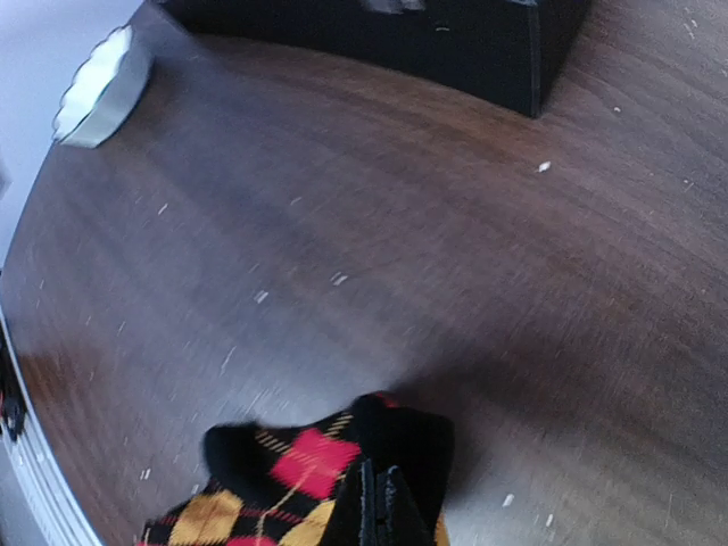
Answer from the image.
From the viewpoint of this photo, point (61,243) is 12.6 in away.
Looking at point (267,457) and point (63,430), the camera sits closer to point (267,457).
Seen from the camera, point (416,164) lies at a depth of 7.4 in.
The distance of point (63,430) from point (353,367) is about 12.5 in.
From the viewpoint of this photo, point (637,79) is 6.0 in away.
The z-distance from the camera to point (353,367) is 7.0 in.
